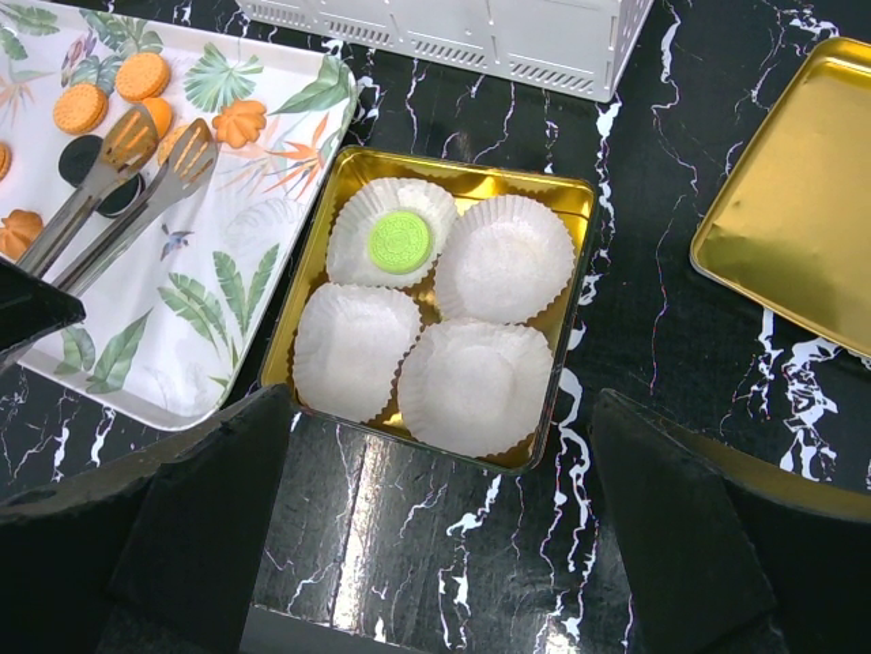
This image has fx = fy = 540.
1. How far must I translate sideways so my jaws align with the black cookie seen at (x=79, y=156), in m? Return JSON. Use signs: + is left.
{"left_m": 0.299}
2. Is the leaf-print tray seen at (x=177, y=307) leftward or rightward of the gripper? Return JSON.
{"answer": "left"}
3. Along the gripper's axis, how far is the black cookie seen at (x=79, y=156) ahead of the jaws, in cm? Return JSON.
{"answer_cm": 31.6}
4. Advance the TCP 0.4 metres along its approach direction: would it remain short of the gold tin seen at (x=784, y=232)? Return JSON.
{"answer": false}
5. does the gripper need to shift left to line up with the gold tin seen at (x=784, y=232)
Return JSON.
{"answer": false}
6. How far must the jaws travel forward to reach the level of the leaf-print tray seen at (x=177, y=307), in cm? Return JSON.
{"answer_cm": 19.3}
